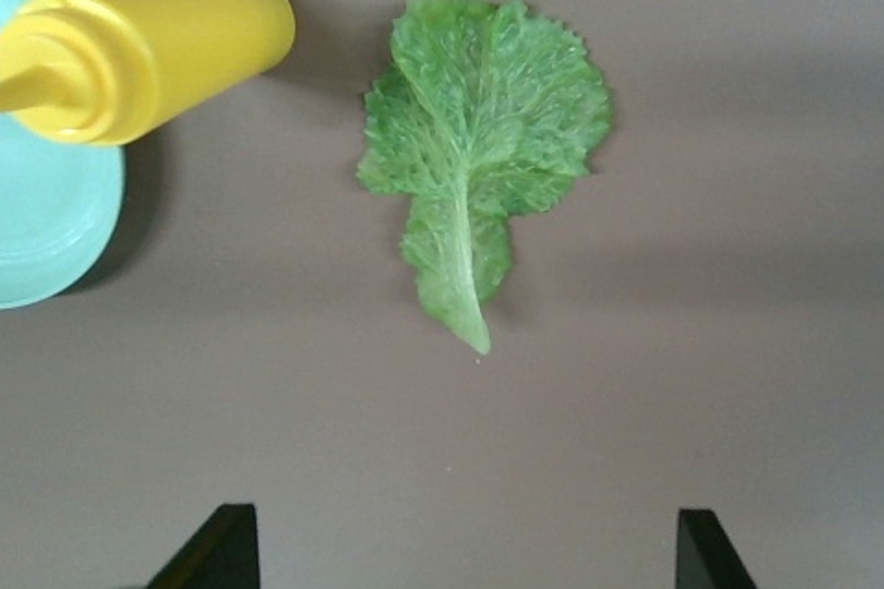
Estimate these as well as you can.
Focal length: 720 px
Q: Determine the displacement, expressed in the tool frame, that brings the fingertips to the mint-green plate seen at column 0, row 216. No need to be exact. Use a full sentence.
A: The hand-frame displacement from the fingertips to the mint-green plate seen at column 0, row 216 is 27 cm to the left, 6 cm up and 23 cm forward.
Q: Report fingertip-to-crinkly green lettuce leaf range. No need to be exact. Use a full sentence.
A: The straight-line distance between the gripper tips and the crinkly green lettuce leaf is 21 cm.
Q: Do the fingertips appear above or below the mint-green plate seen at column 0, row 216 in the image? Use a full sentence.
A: The fingertips appear below the mint-green plate seen at column 0, row 216 in the image.
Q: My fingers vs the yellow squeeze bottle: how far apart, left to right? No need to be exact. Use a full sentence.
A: Compared with the fingertips, the yellow squeeze bottle sits off to the side by 10 cm to the left.
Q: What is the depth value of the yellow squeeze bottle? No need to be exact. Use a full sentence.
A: From the lens, the yellow squeeze bottle is about 22 cm away.
